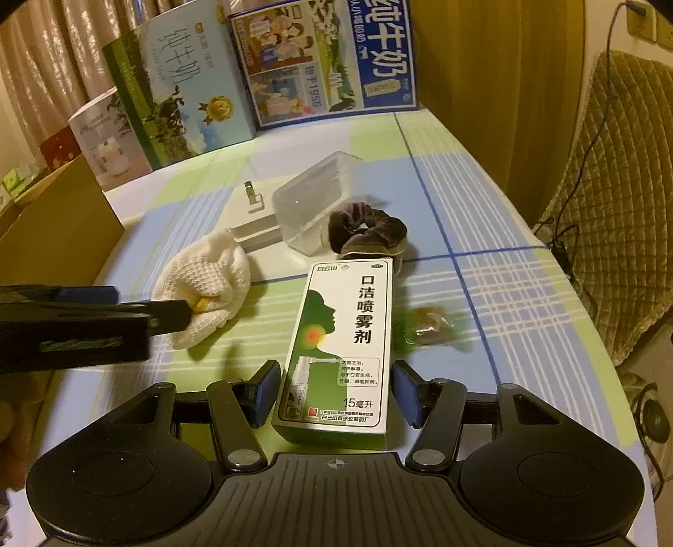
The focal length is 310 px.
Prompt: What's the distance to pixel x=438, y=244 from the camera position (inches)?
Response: 9.8 inches

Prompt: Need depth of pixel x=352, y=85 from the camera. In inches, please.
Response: 17.2 inches

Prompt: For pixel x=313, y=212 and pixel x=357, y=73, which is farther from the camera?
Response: pixel x=357, y=73

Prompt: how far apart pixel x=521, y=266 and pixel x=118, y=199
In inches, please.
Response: 23.7 inches

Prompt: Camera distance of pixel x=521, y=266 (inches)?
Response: 8.6 inches

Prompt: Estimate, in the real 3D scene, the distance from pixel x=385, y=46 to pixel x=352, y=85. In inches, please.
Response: 3.5 inches

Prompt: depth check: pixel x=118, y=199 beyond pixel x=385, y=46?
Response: yes

